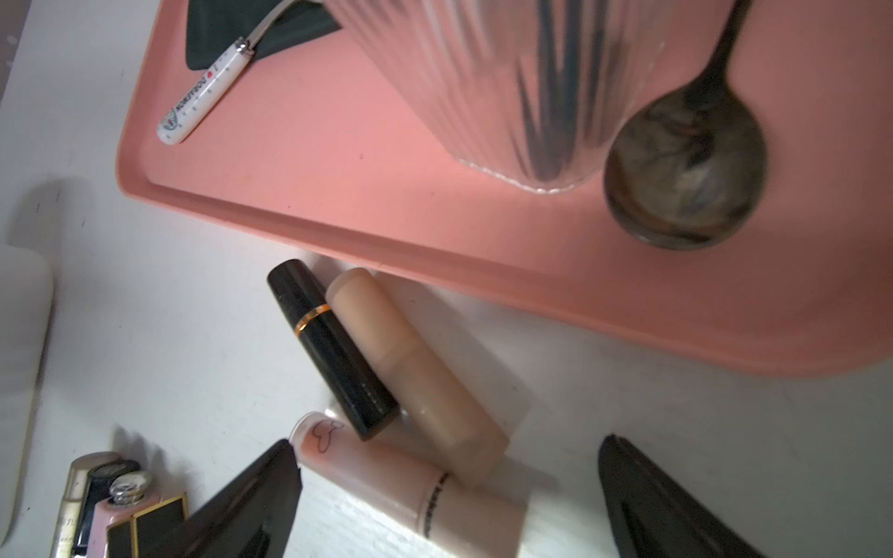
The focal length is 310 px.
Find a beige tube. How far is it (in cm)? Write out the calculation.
Pixel: (451, 417)
Edges: (334, 281), (491, 469)
Span in pixels = √((491 - 334)² + (469 - 281)²) = 245 px
True span ≈ 8.3 cm
Depth = focal length · true span / span in pixels = 310 · 8.3 / 245 = 10.5 cm
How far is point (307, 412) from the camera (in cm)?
14.4
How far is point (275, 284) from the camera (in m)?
0.14
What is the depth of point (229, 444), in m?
0.16
